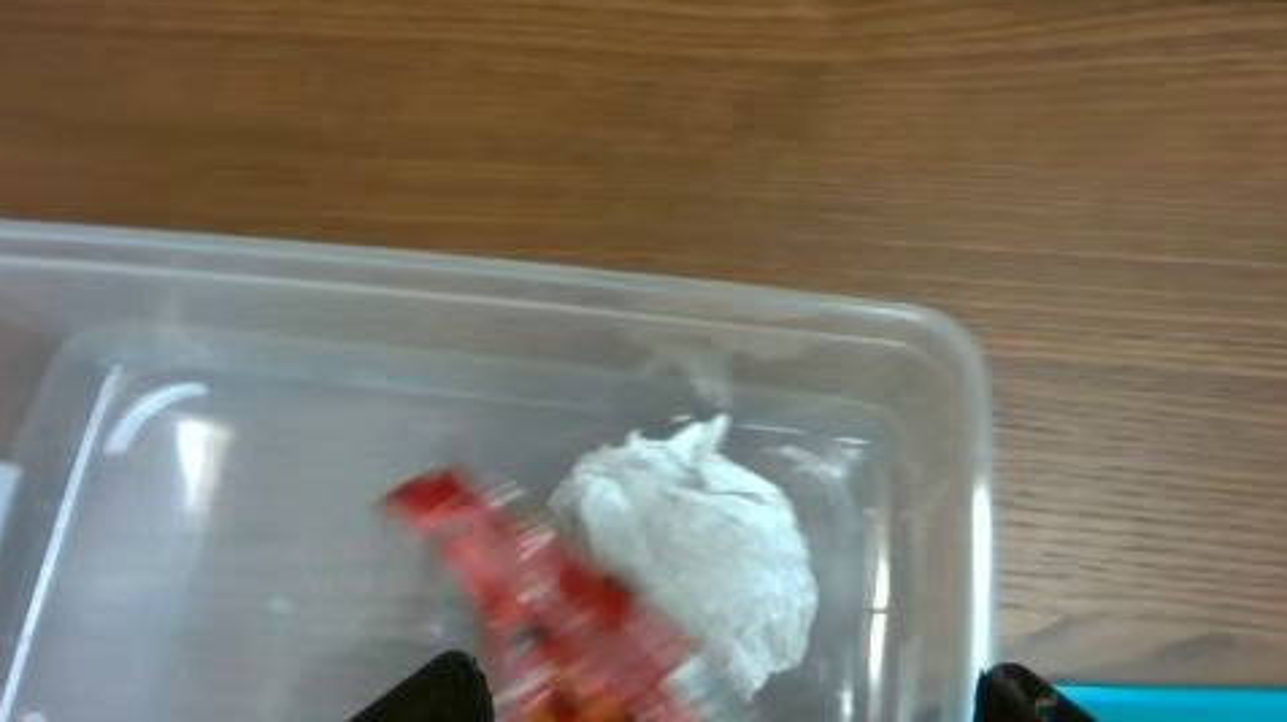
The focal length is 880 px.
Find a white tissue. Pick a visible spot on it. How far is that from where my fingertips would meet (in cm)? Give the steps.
Where the fingertips would meet: at (729, 700), depth ≈ 9.5 cm
White tissue: at (682, 520), depth ≈ 27.8 cm
Ahead = object depth - fingertip depth = 27.8 - 9.5 = 18.3 cm
Right of the fingertips ≈ -1.7 cm
Down from the fingertips ≈ 0.8 cm
Straight-line distance = √(ahead² + right² + down²) = √(18.3² + (-1.7)² + 0.8²) = 18.4 cm
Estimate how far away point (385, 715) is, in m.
0.076
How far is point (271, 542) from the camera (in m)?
0.312
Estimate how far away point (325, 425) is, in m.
0.322
